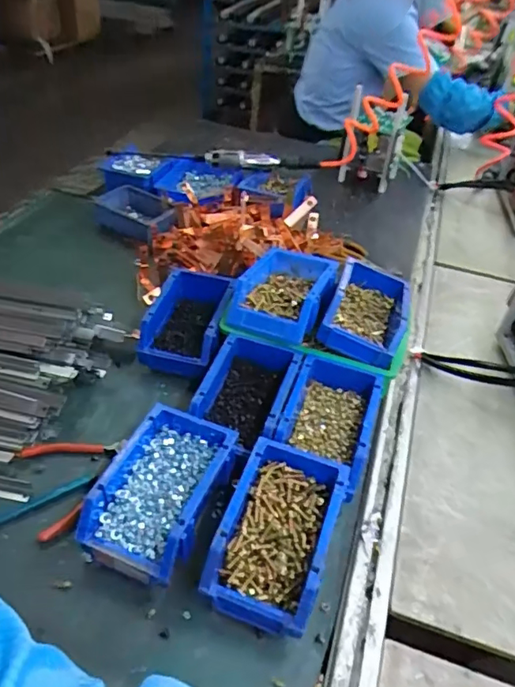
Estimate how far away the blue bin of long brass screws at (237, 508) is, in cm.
50.8
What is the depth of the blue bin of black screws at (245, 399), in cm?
63.2
